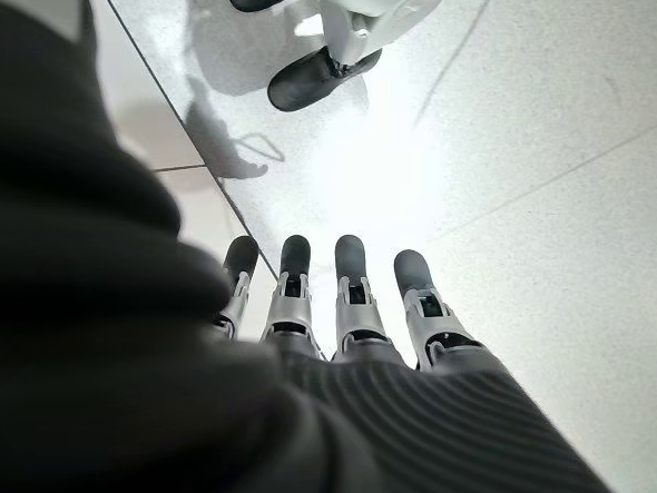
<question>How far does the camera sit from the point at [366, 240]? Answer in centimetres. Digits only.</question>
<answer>58.2</answer>
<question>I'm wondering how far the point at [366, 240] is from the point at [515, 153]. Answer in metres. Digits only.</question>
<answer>0.267</answer>
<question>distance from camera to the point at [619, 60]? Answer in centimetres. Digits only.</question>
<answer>53.0</answer>
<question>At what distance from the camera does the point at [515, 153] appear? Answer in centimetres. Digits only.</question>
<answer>55.9</answer>
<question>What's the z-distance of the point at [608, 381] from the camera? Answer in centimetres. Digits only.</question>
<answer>68.7</answer>
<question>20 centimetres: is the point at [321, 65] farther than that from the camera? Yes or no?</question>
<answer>Yes</answer>
